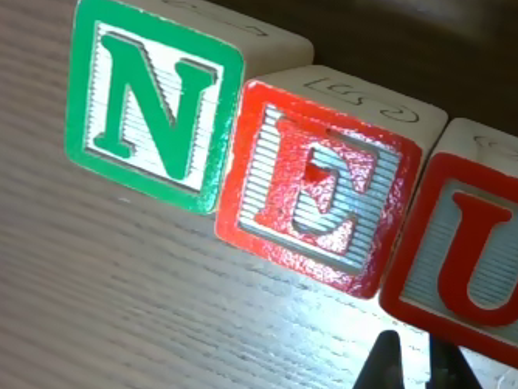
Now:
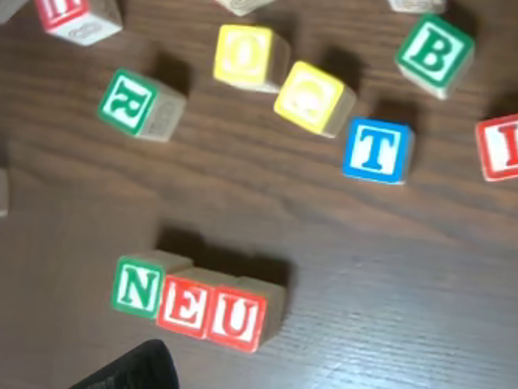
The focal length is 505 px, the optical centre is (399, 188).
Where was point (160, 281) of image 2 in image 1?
[226, 96]
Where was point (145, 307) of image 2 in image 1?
[175, 177]
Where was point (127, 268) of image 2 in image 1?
[109, 37]
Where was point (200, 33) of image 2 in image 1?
out of view
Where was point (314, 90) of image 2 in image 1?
out of view
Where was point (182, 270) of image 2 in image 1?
[284, 70]
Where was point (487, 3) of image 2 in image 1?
out of view
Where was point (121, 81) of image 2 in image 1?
out of view
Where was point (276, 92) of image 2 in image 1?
out of view
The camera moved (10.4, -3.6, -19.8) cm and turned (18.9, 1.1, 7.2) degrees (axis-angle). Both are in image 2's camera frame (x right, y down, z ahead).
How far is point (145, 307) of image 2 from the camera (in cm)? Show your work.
In image 1: (175, 177)
Lens distortion: small
Corrected for the turn = (175, 177) rotated by (-18.9, -1.1, -7.2) degrees = (161, 381)
Shift in y = 381 - 307 = 74 px
Pixels from centre = 381 - 188 = 193 px
Depth = (focal length * move down - pixels from centre * move ahead) / shift = (505 * (-3.6) - 193 * (-19.8)) / 74 = (-1818 - (-3821.4)) / 74 = 2003.4 / 74 = 27.1 cm
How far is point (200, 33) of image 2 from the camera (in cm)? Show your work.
In image 1: out of view, so can't triangulate
Estimated depth: about 30.5 cm
